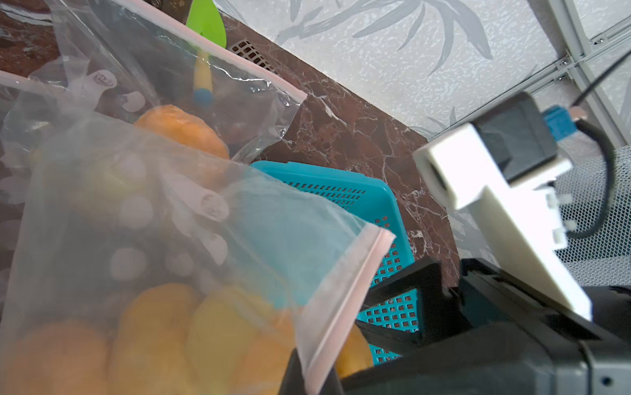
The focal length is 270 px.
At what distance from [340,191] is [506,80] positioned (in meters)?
0.66

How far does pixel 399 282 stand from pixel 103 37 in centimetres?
31.9

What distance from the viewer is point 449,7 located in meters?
0.57

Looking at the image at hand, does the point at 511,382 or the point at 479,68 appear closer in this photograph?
the point at 511,382

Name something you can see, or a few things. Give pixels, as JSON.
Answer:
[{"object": "clear zipper bag", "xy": [344, 298]}]

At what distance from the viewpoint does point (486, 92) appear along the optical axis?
78.2cm

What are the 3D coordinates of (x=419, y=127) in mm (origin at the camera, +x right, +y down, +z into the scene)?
(331, -209, 879)

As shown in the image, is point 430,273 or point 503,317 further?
point 430,273

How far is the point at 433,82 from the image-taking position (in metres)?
0.73

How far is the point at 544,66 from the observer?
28.40 inches

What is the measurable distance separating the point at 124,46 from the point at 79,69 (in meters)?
0.04

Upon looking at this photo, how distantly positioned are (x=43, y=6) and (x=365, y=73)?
0.58 metres

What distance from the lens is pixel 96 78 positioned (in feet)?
0.83

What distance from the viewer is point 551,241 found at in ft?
0.41

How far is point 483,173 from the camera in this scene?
0.381 ft

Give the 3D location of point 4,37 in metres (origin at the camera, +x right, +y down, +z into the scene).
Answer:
(-0.320, -0.153, 0.278)

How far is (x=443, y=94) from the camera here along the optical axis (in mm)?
776
